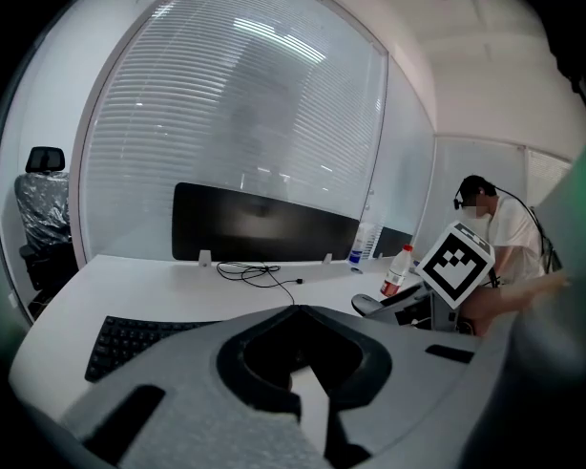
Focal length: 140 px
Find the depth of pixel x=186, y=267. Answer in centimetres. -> That's 38.8 cm.
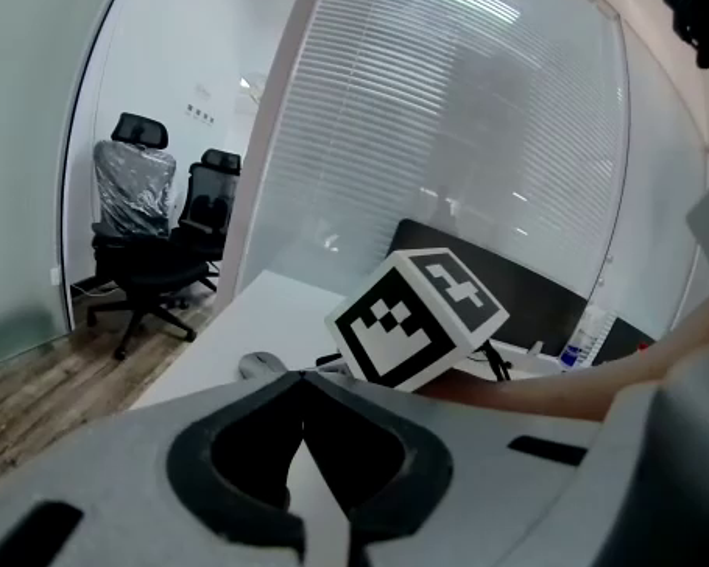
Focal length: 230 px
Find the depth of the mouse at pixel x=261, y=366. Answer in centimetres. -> That's 28.1 cm.
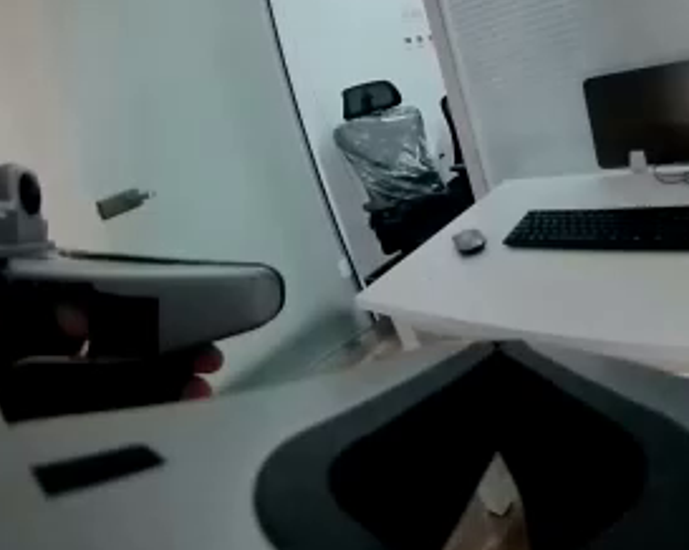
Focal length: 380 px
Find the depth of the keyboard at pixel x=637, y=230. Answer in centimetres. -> That's 47.8 cm.
